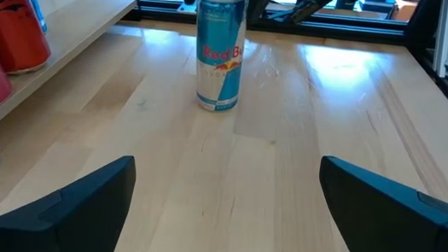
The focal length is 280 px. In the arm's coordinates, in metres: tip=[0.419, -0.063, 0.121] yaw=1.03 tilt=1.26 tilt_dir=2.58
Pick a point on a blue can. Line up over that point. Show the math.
Blue can: pixel (222, 48)
Going straight down, the gripper lands: below the image
Offset right in the image ≈ 0.014 m
Offset up in the image ≈ 0.190 m
Image right, in the arm's axes = (cos(yaw), sin(yaw)) = (cos(1.03), sin(1.03)) = (0.515, 0.857)
Image up, in the arm's axes = (-sin(yaw), cos(yaw)) = (-0.857, 0.515)
Move = offset right × image right + offset up × image up = 0.014 × (0.515, 0.857) + 0.190 × (-0.857, 0.515) = (-0.156, 0.110) m
Target = tip + move = (0.419, -0.063) + (-0.156, 0.110) = (0.263, 0.047) m
Length of the move = √((-0.156)² + 0.110²) = 0.191 m
Lined up already (within 0.02 m)? 0.191 ≥ 0.02, so no
